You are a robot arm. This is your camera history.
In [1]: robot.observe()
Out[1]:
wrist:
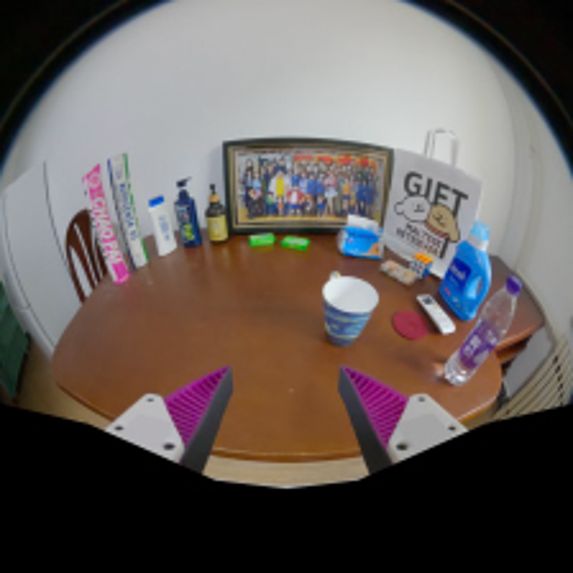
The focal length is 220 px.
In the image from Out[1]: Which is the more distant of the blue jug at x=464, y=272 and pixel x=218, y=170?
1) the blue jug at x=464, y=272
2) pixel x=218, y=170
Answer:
2) pixel x=218, y=170
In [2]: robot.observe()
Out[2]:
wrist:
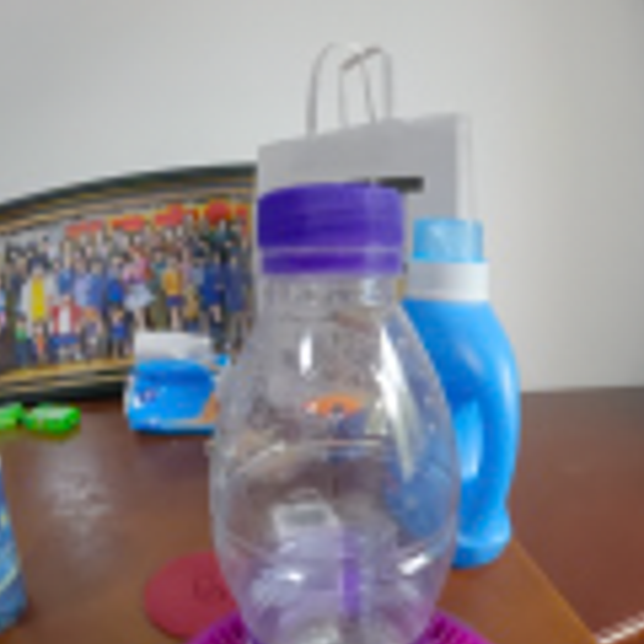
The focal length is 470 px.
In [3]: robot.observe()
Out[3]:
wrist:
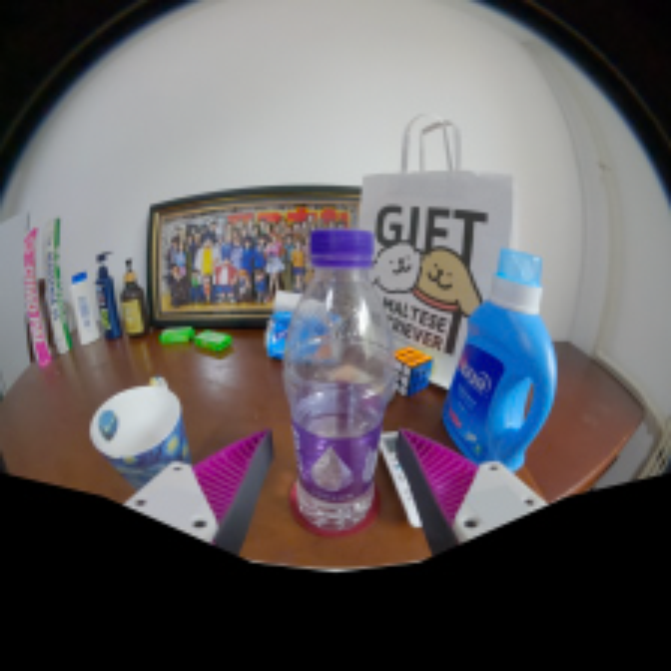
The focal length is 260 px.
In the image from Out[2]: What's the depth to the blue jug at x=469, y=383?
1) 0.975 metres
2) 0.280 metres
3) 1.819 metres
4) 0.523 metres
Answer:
2) 0.280 metres
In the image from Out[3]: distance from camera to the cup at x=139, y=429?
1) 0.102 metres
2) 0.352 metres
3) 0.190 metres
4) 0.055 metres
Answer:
3) 0.190 metres
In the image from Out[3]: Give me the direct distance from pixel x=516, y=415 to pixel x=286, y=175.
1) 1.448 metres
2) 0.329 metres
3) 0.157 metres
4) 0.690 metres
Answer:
4) 0.690 metres
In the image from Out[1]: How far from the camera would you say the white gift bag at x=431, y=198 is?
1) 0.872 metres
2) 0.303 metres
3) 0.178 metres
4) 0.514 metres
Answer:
4) 0.514 metres
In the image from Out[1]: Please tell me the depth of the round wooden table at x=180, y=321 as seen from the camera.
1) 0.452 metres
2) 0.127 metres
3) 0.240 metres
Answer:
1) 0.452 metres
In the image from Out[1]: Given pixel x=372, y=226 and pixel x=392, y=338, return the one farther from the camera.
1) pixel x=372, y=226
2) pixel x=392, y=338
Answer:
1) pixel x=372, y=226
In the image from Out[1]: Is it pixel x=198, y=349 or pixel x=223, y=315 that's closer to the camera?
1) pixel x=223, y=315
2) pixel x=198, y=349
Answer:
2) pixel x=198, y=349
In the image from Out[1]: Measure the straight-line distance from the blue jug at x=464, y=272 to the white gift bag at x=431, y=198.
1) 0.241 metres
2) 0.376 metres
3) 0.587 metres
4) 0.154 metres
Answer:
1) 0.241 metres
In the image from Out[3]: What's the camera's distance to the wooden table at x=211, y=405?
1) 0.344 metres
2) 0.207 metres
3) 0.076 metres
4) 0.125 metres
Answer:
1) 0.344 metres
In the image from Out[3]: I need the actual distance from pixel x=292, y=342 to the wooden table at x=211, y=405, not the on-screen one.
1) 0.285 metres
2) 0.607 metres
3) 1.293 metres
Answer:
1) 0.285 metres
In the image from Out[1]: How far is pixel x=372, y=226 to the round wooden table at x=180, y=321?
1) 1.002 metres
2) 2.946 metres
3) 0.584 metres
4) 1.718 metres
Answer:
3) 0.584 metres
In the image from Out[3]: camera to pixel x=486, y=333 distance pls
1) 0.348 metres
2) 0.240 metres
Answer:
2) 0.240 metres
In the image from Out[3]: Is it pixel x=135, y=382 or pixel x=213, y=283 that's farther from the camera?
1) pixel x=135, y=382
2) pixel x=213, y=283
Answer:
2) pixel x=213, y=283
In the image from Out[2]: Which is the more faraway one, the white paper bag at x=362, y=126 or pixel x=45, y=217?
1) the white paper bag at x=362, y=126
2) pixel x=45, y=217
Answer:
2) pixel x=45, y=217
